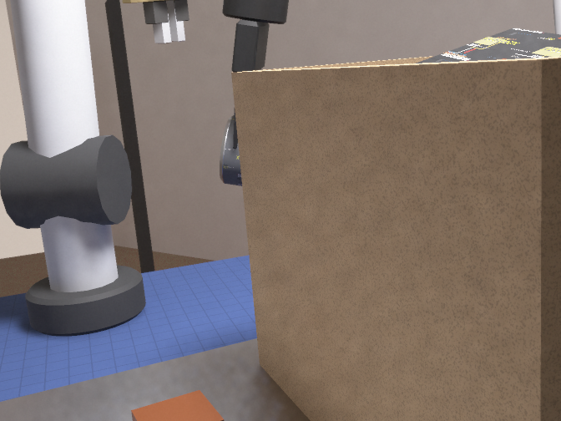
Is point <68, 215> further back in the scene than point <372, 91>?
yes

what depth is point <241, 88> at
approximately 17.8 inches

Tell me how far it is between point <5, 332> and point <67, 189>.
approximately 6.1 inches

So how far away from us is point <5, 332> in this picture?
approximately 24.9 inches

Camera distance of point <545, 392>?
approximately 8.6 inches

